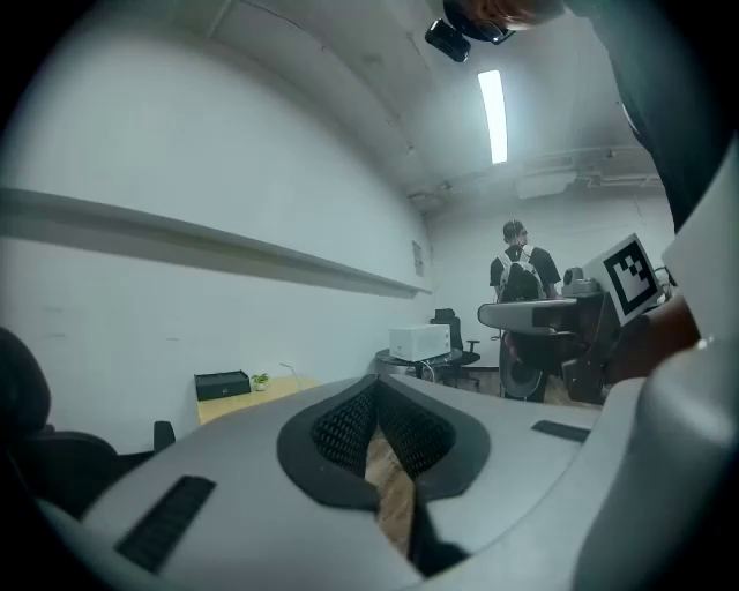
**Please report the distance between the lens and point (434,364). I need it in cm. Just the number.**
122.8

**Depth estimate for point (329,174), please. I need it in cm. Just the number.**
123.2

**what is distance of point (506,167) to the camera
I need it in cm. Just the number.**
185.5

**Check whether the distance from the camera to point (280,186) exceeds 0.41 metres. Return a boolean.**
True

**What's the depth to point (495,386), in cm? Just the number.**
193.6

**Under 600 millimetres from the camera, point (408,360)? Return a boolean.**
False

